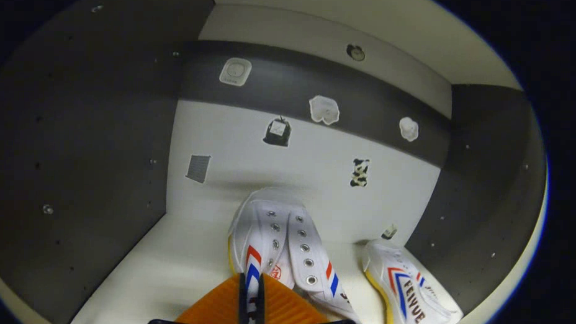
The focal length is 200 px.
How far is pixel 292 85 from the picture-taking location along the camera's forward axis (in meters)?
0.256

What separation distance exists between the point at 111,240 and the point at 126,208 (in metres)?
0.045

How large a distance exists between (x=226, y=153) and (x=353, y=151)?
186mm

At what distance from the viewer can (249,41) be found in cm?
23.1

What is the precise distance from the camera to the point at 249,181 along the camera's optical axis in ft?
0.926

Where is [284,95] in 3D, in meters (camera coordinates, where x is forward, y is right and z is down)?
(0.258, -0.001, -0.104)

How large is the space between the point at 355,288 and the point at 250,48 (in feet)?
1.300

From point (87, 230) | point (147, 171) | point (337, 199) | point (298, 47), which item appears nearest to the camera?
point (87, 230)

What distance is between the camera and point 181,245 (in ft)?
0.691

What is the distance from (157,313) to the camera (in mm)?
93

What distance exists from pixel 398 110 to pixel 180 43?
33.2 centimetres

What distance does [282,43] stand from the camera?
0.779 feet

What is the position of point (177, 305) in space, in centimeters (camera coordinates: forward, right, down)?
(11.3, -9.5, 14.8)

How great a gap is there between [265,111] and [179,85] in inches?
5.13

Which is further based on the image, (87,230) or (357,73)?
(357,73)

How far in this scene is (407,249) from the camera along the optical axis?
33.6 cm

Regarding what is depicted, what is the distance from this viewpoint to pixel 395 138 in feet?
0.953

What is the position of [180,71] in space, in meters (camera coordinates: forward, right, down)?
(0.217, -0.137, -0.148)

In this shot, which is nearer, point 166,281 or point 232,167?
point 166,281

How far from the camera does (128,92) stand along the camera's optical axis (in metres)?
0.124

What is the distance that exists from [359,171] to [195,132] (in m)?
0.252

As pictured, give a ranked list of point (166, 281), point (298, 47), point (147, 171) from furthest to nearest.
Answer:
point (298, 47), point (147, 171), point (166, 281)

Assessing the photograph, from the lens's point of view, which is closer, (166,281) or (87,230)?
(87,230)
